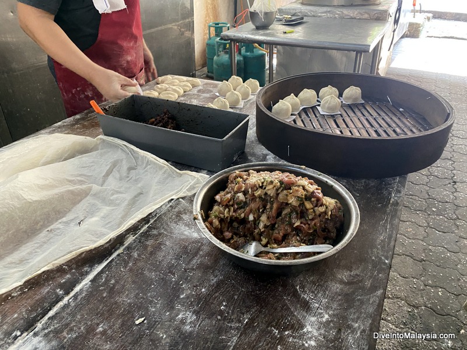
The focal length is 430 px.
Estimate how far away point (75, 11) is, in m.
1.503
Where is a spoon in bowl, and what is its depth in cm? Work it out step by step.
Position in the image: (260, 248)
Endpoints: (239, 249), (332, 247)
Apparent size = √((332 − 239)² + (249 − 247)²) = 93 px
Physical size ≈ 19.3 cm
Depth = focal length × physical size ÷ apparent size = 430 × 19.3 ÷ 93 = 89.2 cm
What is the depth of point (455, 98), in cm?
338.5
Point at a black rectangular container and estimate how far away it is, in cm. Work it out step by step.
Position in the image: (173, 145)
Endpoints: (96, 114), (244, 144)
Apparent size = √((244 − 96)² + (144 − 114)²) = 151 px
Physical size ≈ 42.9 cm
Depth = focal length × physical size ÷ apparent size = 430 × 42.9 ÷ 151 = 122.2 cm
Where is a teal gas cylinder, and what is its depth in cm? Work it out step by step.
Position in the image: (212, 44)
Endpoints: (207, 76), (218, 22)
Apparent size = √((218 − 207)² + (76 − 22)²) = 55 px
Physical size ≈ 46.0 cm
Depth = focal length × physical size ÷ apparent size = 430 × 46.0 ÷ 55 = 359.6 cm
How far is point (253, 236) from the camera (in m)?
0.925
